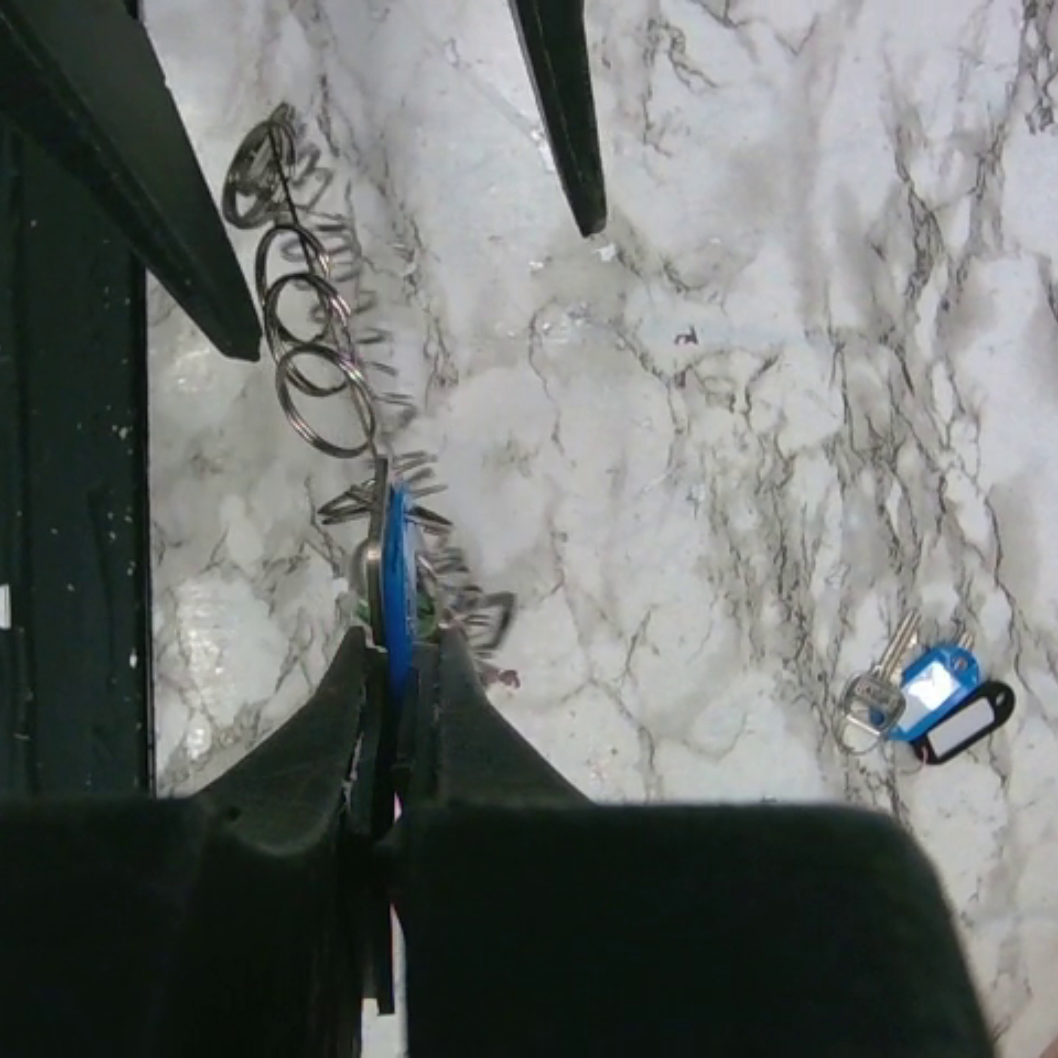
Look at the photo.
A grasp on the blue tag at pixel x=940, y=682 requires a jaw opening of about 25 mm.
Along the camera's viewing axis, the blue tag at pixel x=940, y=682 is 352 mm out.
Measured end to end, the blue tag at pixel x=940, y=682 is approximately 38 mm.
